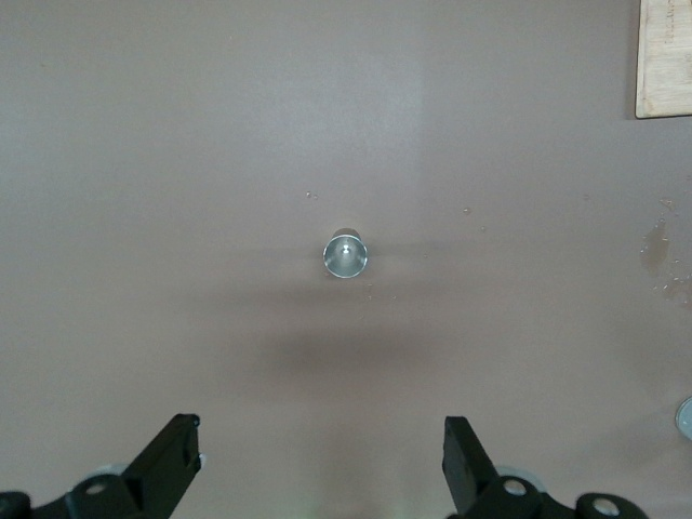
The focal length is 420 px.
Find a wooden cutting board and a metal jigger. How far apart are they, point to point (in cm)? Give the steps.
Wooden cutting board: at (662, 60), depth ≈ 51.5 cm
Metal jigger: at (344, 256), depth ≈ 53.7 cm
Offset across the image ≈ 46.3 cm
Depth offset = 53.7 - 51.5 = 2.2 cm
Total distance = √(offset across the image² + depth offset²) = √(46.3² + 2.2²) = 46.4 cm
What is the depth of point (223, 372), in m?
0.604
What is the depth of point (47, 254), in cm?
56.3
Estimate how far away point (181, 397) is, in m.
0.611
